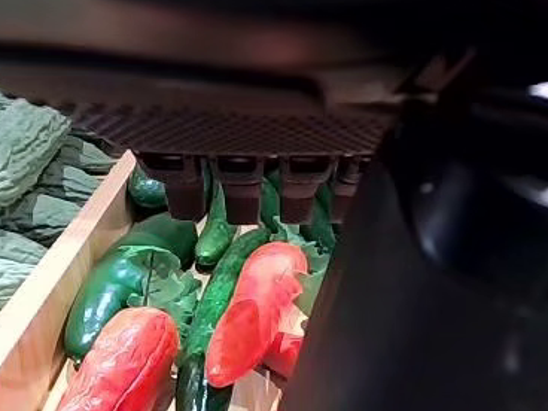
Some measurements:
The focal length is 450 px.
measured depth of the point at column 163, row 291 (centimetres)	25.1
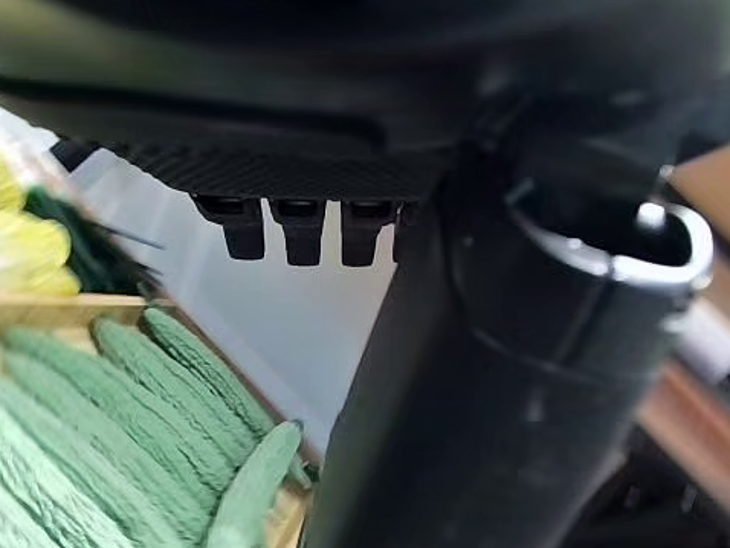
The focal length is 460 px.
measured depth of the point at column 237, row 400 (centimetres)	60.8
